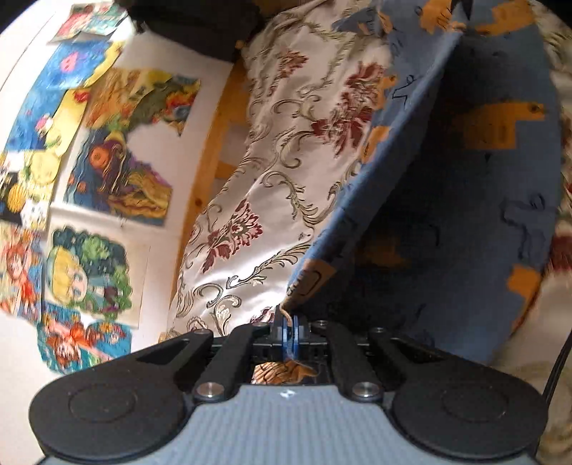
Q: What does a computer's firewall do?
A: Filters network traffic.
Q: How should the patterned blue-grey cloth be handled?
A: Pinch an edge and lift gently.
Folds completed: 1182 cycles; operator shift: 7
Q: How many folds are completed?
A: 1182 fold cycles have been completed.
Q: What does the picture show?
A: A black gripper is at a blue-grey cloth with orange patches, over a bed with a floral cover and near a wall of colorful pictures.
Q: How far away from the viewer does the floral bedspread near x=286, y=150 sit? I need it in cm. Return JSON.
A: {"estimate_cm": 40.8}
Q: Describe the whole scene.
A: A blue-grey cloth with orange patches lies over a cream bedspread with red flowers and scrolls. Colorful cartoon-like pictures hang on the white wall beside the bed, and a black gripper is in the foreground.
